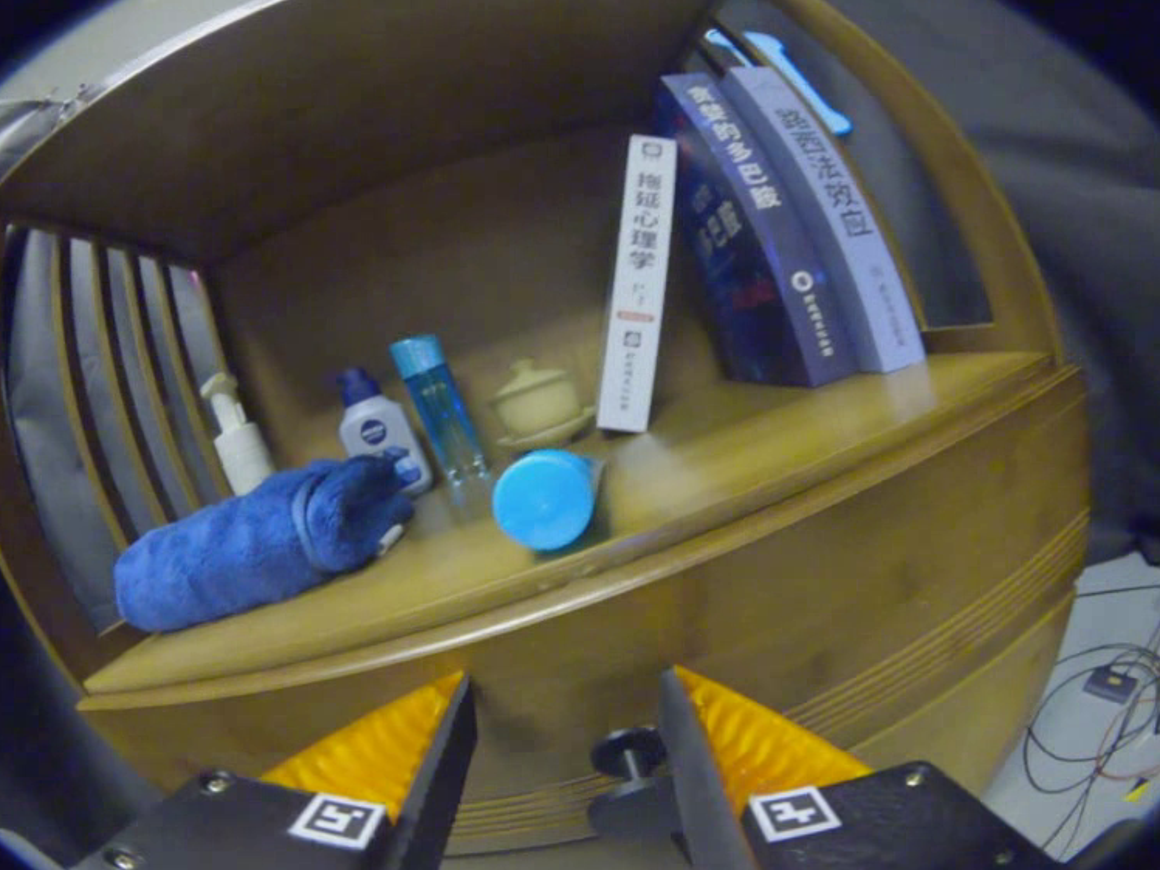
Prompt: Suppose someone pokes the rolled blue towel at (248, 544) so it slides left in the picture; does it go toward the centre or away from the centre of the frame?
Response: away from the centre

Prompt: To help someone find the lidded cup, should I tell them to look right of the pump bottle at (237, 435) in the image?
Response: yes

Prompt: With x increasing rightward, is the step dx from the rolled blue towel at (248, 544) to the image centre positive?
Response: yes

